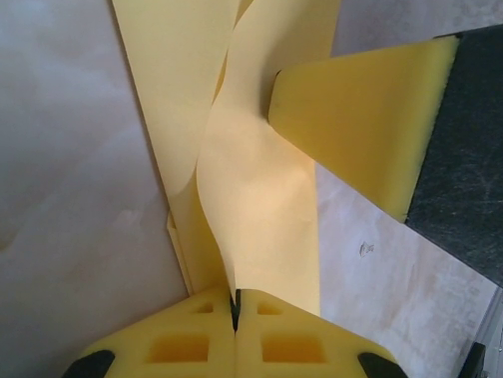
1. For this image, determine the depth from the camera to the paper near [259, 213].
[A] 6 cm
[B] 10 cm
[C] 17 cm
B
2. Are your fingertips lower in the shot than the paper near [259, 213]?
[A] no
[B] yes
B
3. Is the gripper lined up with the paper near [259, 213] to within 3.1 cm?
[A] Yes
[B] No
A
